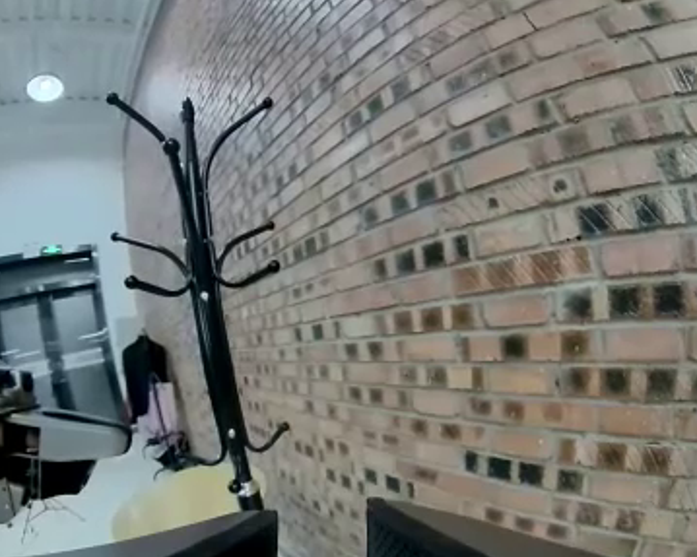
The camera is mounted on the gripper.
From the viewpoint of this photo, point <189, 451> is 8.4 feet away.
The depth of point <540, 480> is 1.4 feet.
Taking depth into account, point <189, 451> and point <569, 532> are 11.3 feet apart.
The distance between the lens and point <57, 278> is 10.9 feet.
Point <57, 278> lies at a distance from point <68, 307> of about 1.6 feet.
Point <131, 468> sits 8.2 feet from the camera.
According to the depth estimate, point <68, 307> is 11.1 feet from the camera.
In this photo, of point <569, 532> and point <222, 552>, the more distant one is point <569, 532>.
